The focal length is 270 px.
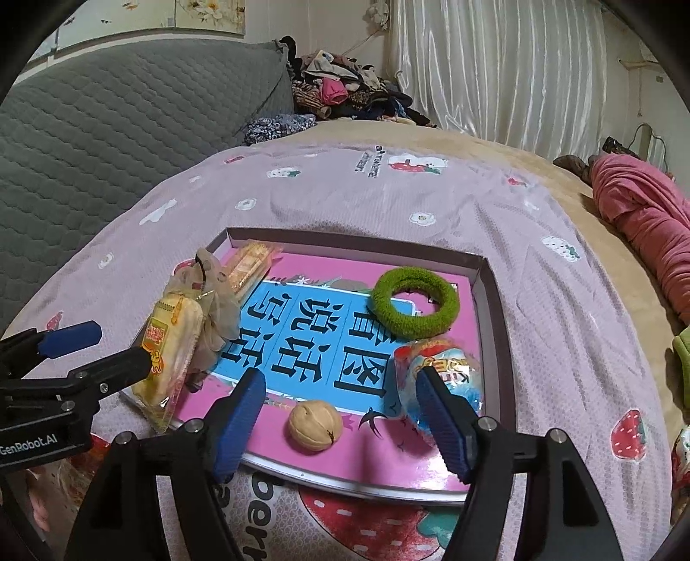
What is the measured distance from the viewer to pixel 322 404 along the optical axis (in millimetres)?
153

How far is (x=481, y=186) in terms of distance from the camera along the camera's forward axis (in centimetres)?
44.7

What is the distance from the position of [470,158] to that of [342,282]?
0.72 meters

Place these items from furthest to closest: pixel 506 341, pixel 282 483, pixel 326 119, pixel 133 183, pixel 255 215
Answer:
pixel 326 119, pixel 133 183, pixel 255 215, pixel 506 341, pixel 282 483

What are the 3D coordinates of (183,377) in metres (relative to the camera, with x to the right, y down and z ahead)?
(-0.113, 0.054, 0.158)

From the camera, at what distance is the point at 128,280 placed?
27.8cm

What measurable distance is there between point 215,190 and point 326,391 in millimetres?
458

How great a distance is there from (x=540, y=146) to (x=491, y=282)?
262.9 centimetres

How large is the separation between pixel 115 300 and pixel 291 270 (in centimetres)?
24.7

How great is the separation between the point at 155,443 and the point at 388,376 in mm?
162

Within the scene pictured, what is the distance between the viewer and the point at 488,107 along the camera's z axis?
153.1cm

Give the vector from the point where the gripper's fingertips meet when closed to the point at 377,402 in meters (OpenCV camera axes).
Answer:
(0.023, 0.035, 0.049)

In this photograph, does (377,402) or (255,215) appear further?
(255,215)

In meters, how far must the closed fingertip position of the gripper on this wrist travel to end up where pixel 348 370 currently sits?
0.07

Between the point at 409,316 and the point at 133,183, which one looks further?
the point at 133,183

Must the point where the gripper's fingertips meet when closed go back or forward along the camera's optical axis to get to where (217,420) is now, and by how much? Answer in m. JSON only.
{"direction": "back", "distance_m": 0.053}

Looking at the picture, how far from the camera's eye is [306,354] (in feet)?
0.68

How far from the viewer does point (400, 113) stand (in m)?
1.44

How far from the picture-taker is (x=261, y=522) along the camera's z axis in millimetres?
117

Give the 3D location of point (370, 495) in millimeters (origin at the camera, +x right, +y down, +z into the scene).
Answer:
(15, 105, 115)

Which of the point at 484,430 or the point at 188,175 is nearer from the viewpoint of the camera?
the point at 484,430

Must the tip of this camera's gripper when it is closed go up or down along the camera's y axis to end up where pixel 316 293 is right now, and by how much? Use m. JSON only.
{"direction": "up", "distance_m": 0.044}

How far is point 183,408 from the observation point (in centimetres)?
17.1

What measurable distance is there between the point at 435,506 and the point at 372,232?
0.29 metres

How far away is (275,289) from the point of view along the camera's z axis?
26.0 cm

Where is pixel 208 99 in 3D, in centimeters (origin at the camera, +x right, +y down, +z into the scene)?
(-50.2, -75.6, 67.7)

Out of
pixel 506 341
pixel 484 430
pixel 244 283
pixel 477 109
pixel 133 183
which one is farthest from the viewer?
pixel 477 109
